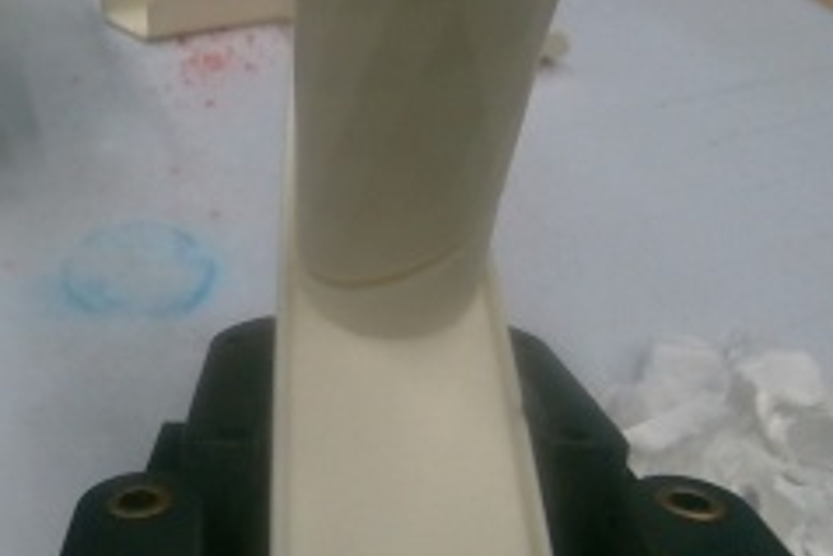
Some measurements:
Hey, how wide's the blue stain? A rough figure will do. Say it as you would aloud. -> Forty-eight millimetres
